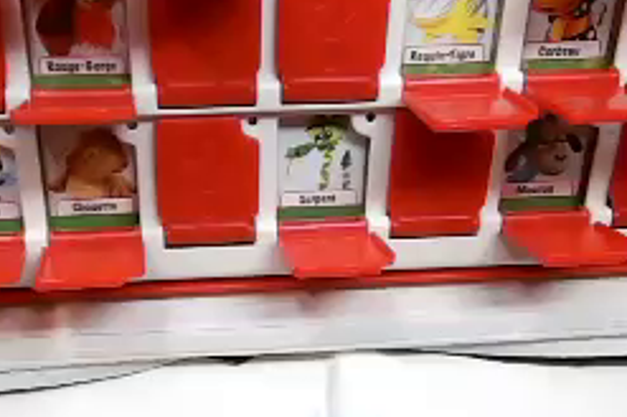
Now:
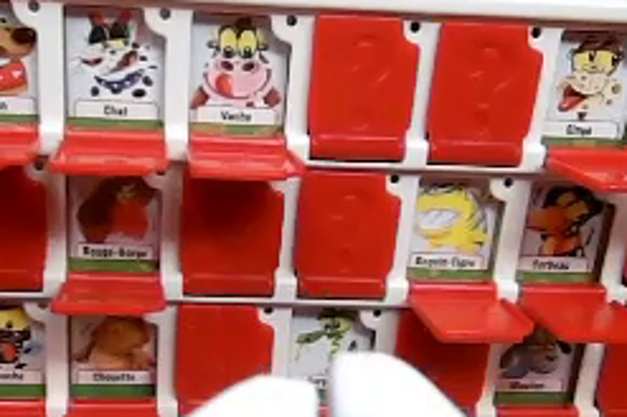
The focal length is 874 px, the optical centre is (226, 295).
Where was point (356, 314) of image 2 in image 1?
[348, 119]
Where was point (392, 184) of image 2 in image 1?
out of view
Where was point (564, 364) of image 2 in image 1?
[575, 164]
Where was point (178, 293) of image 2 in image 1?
[153, 107]
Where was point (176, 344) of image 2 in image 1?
[155, 165]
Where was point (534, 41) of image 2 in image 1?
out of view
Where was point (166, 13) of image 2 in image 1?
out of view
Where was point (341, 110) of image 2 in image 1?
out of view
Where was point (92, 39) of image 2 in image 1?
out of view
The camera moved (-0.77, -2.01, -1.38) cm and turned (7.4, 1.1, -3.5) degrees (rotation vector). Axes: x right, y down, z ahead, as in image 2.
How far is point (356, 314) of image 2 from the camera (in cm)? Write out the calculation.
Match in image 1: (348, 119)
Lens distortion: small
Corrected for the turn = (348, 119) rotated by (-7.4, -1.1, 3.5) degrees = (336, 241)
Disparity in y = 241 − 314 = -73 px
Pixels from centre = 241 − 295 = -54 px
Depth = (focal length × move down − pixels from centre × move ahead) / disparity = (874 × (-2.01) − (-54) × (-1.38)) / (-73) = (-1756.74 − 74.52) / (-73) = -1831.26 / (-73) = 25.1 cm
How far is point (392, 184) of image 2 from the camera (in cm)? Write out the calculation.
Match in image 1: out of view, so can't triangulate
Depth by eye ≈ 23.9 cm
